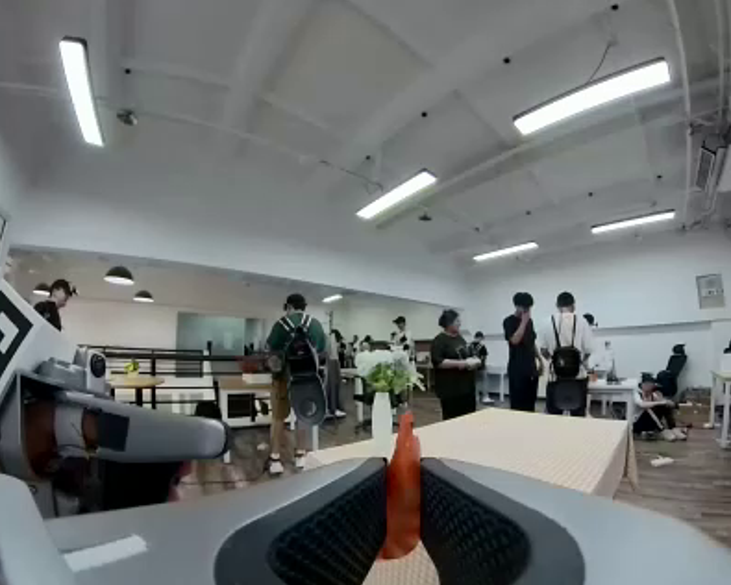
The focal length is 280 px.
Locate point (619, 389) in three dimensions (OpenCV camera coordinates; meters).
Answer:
(2.220, 0.832, 1.782)

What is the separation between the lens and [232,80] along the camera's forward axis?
252.7 centimetres

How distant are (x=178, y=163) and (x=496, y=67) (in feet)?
12.69

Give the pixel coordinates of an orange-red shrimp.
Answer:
(402, 487)

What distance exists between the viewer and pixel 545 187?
11.488 ft

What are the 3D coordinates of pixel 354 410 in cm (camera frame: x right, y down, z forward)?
(-21.6, 195.0, 443.4)

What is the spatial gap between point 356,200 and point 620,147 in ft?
12.56

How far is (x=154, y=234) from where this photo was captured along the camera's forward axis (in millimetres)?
3011

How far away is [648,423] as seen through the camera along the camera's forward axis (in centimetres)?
201.3

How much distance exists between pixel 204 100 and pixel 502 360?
6.54 metres

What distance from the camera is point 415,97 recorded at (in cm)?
265.4

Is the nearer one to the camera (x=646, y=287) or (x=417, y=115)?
(x=417, y=115)

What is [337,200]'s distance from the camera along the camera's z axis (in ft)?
14.95

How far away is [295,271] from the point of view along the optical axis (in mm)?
4022

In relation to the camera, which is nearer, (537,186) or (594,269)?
(537,186)

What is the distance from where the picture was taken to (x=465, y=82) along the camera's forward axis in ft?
7.74

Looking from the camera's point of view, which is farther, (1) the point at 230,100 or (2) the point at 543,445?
(1) the point at 230,100

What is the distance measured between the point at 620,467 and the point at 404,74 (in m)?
3.41
